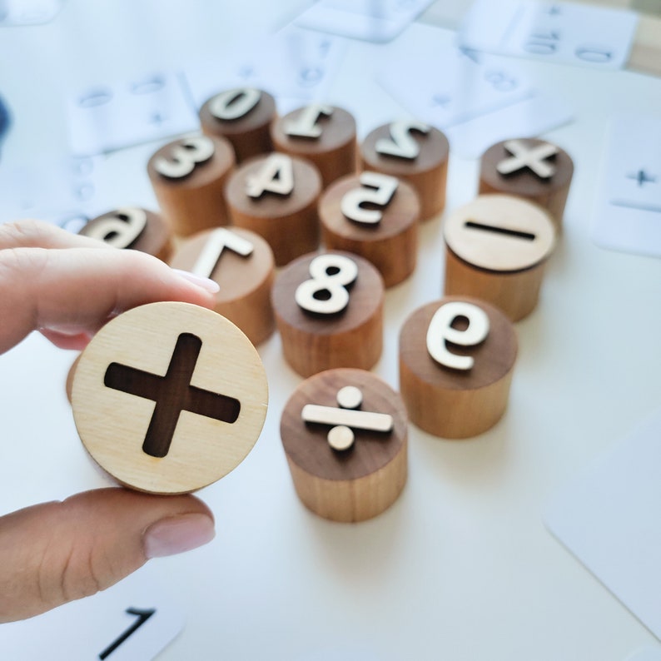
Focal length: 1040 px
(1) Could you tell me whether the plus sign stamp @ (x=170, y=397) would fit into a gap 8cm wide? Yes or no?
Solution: yes
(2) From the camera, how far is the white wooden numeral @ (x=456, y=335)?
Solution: Roughly 22.7cm.
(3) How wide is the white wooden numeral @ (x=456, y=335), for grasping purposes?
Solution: Roughly 1.5cm.
